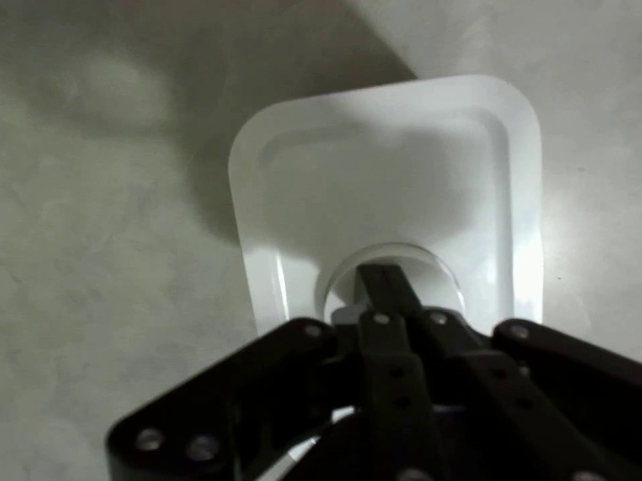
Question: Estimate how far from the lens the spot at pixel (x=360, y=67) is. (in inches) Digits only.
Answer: 12.3

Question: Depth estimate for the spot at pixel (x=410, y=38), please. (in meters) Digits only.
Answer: 0.304

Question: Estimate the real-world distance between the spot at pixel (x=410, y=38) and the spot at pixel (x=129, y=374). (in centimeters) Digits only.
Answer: 33.5

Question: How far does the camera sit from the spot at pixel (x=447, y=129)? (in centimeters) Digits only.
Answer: 17.4

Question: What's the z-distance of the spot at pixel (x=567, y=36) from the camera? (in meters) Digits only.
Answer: 0.300

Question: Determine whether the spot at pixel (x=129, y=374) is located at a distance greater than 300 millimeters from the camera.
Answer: yes

